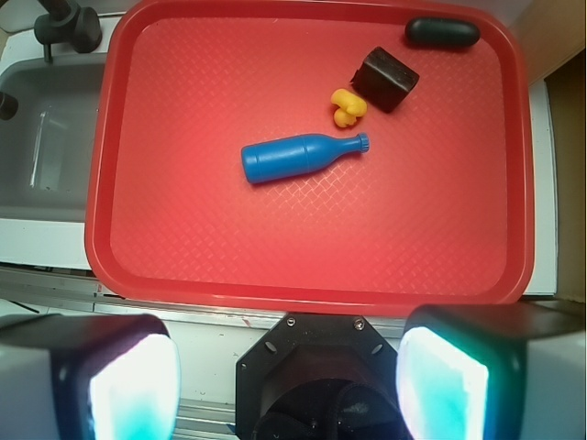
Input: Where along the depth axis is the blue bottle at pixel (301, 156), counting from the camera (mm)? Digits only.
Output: 287
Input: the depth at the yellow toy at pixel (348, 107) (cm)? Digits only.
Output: 30.0
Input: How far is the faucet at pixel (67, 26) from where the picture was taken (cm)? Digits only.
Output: 32.1
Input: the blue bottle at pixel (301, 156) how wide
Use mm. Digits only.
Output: 37
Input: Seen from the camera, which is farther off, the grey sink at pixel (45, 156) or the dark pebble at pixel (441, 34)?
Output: grey sink
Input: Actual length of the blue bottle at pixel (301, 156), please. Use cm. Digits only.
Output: 12.6
